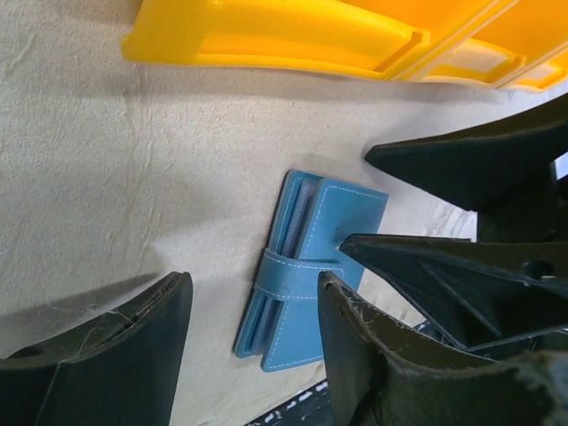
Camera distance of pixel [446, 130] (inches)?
11.8in
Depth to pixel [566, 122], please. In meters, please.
0.172m
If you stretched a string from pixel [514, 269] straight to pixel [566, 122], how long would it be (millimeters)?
78mm
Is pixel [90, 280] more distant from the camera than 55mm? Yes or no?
Yes
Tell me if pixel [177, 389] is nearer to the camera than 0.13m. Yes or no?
No
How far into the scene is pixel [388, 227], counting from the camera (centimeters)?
28.0cm
